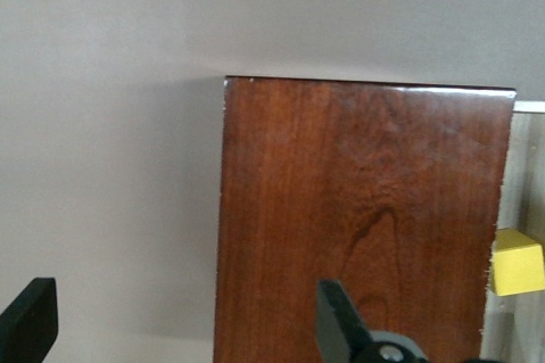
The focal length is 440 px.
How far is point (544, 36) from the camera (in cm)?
57.0
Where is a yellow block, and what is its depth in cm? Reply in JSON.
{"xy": [518, 253], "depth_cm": 44.1}
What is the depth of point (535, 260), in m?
0.441
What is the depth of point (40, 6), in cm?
63.2
